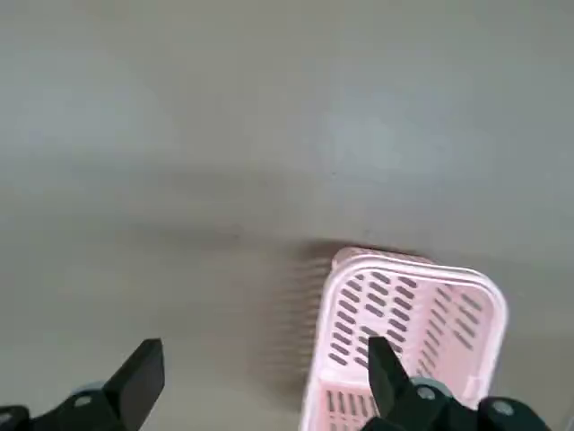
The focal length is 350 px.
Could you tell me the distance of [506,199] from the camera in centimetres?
50.6

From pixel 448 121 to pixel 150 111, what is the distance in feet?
1.402

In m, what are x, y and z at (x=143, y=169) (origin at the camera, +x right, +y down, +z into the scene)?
(-0.213, -0.071, 0.512)

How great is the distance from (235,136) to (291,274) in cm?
22.1

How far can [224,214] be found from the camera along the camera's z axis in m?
0.520

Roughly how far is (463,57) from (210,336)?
55.6cm

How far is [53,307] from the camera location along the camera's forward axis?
0.551 meters

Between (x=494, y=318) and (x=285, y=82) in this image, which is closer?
(x=494, y=318)

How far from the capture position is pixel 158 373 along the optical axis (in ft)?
0.445

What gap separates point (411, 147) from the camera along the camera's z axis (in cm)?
49.7

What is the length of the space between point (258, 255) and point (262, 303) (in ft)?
0.251

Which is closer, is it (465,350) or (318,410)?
(465,350)

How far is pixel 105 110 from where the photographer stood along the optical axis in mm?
499

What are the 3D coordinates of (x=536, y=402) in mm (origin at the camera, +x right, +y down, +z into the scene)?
(402, 300, 559)

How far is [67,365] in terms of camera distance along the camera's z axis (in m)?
0.567

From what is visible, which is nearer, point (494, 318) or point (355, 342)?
point (494, 318)

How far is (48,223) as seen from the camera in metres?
0.528
